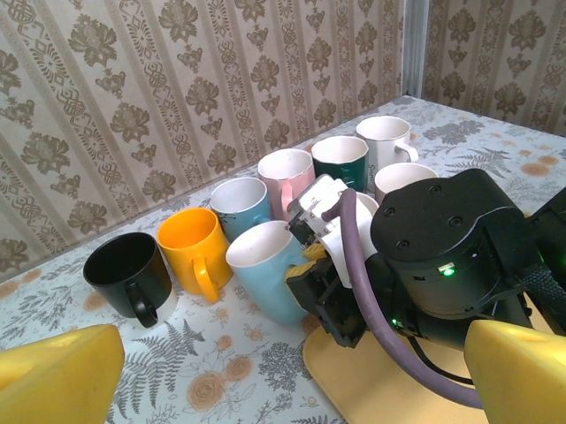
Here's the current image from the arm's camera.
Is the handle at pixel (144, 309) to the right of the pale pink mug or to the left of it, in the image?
left

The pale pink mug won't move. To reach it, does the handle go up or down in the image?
up

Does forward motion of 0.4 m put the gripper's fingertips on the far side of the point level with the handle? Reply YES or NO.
YES

